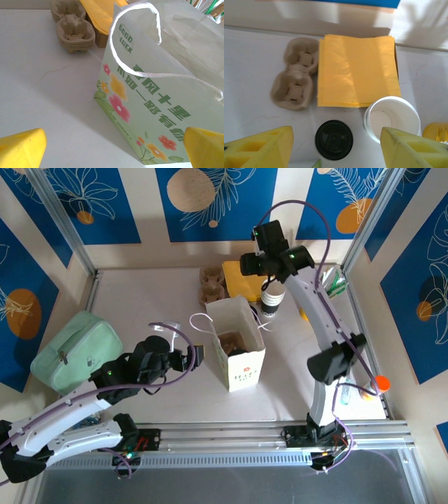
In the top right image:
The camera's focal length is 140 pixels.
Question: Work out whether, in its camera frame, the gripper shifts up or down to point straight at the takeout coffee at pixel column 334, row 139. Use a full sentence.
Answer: In image space, the end effector points at the takeout coffee at pixel column 334, row 139 after moving down.

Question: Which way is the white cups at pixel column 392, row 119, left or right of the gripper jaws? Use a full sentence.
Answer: Relative to my fingers, the white cups at pixel column 392, row 119 are on my right.

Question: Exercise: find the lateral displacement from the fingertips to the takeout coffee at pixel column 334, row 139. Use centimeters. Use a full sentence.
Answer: I need to move sideways to line up with the takeout coffee at pixel column 334, row 139, and the move is 0.5 centimetres to the left.

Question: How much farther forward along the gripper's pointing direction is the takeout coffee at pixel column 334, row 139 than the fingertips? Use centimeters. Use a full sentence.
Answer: The gripper's remaining advance to be level with the takeout coffee at pixel column 334, row 139 is 16.9 centimetres.

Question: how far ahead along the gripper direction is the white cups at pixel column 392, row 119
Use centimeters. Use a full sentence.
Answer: Along where the gripper points, the separation between its tips and the white cups at pixel column 392, row 119 is 19.1 centimetres.

